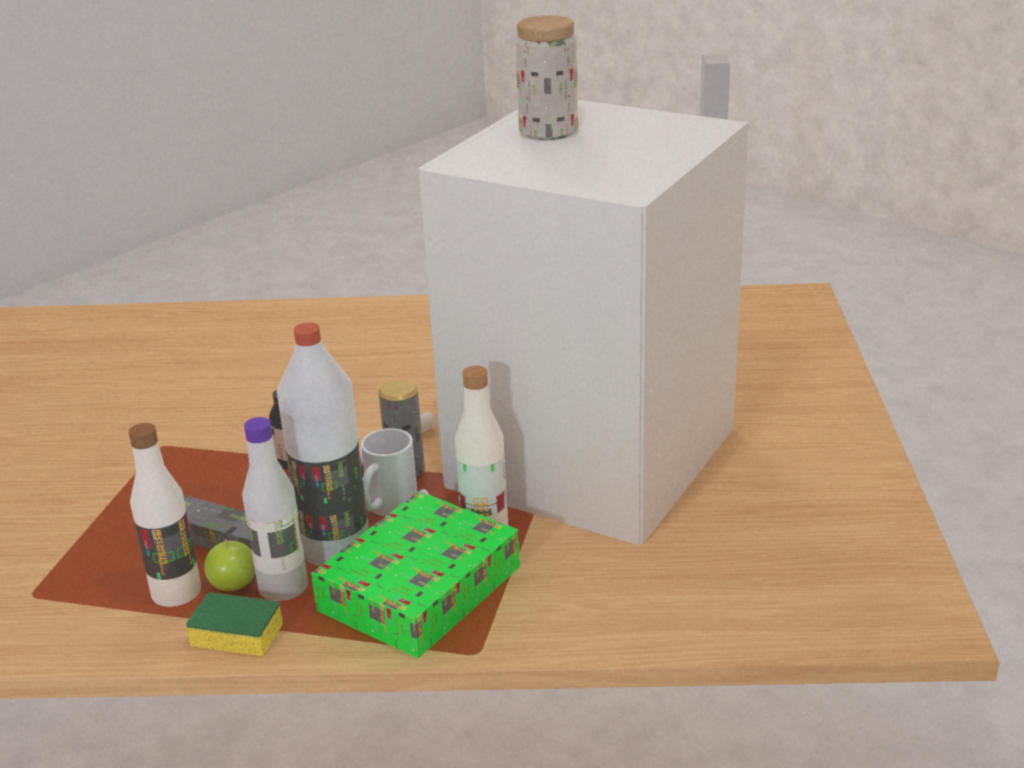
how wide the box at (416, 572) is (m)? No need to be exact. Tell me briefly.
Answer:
Approximately 0.2 metres.
